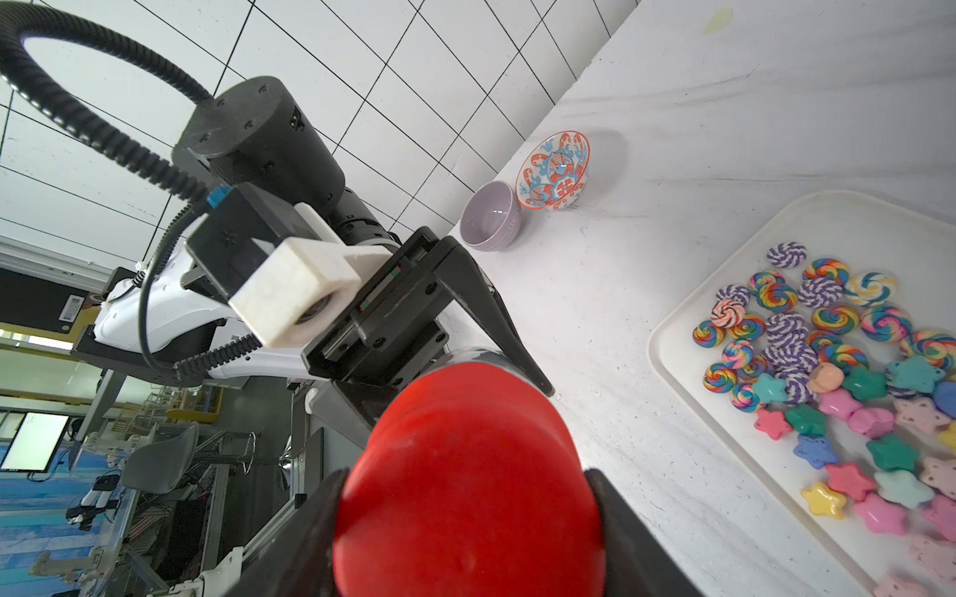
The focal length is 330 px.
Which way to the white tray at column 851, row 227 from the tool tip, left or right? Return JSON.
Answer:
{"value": "right"}
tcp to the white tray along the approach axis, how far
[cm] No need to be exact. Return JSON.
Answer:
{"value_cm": 23}
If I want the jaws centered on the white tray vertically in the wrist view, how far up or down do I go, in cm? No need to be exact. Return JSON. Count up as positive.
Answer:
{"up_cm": 1}
